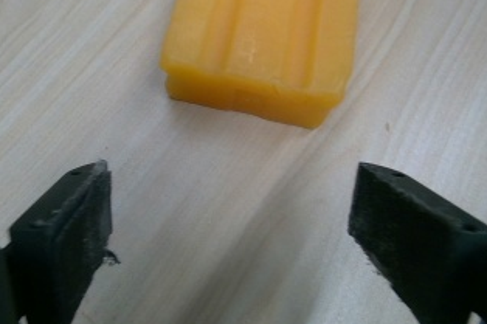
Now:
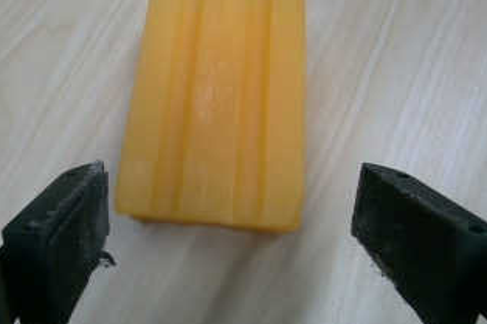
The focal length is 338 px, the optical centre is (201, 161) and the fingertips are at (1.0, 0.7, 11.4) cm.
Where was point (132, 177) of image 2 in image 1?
[182, 32]
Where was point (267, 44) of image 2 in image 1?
out of view
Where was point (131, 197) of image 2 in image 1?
[179, 49]
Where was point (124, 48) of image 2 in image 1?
out of view
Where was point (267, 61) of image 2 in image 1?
out of view
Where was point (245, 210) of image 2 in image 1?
[292, 77]
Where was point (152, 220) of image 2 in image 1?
[186, 98]
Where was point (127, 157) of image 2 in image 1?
[179, 14]
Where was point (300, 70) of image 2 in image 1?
out of view
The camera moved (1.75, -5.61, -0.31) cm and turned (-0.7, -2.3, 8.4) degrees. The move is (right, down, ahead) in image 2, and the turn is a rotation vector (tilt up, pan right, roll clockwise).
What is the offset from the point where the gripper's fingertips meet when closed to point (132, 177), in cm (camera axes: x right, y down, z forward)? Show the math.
Match in image 1: (182, 32)
Lens distortion: small
With the camera's turn undone = (182, 32) rotated by (0.7, 2.3, -8.4) degrees = (177, 31)
Parallax in y = 31 - 177 = -146 px
Pixels from centre = 31 - 161 = -130 px
Depth = (focal length · move down - pixels from centre · move ahead) / parallax = (338 · (-5.61) - (-130) · (-0.31)) / (-146) = (-1896.18 - 40.3) / (-146) = -1936.48 / (-146) = 13.3 cm
Right of the camera = (x - centre x) · depth / focal length = (132 - 201) · 13.3 / 338 = -2.7 cm
Down from the camera = (y - centre y) · depth / focal length = (177 - 161) · 13.3 / 338 = 0.6 cm
From the fingertips = (right, down, depth) - fingertips = (-2.7, 0.6, 13.3) - (1.0, 0.7, 11.4) = (-3.7, -0.1, 1.9) cm
Between the fingers? no
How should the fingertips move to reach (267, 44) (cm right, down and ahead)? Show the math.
Match in image 1: out of view, so can't triangulate
Depth ≈ 14.4 cm
Right of the camera = (x - centre x) · depth / focal length = (267 - 201) · 14.4 / 338 = 2.8 cm
Down from the camera = (y - centre y) · depth / focal length = (44 - 161) · 14.4 / 338 = -5.0 cm
From the fingertips = (right, down, depth) - fingertips = (2.8, -5.0, 14.4) - (1.0, 0.7, 11.4) = (1.8, -5.7, 3.0) cm
Between the fingers? no
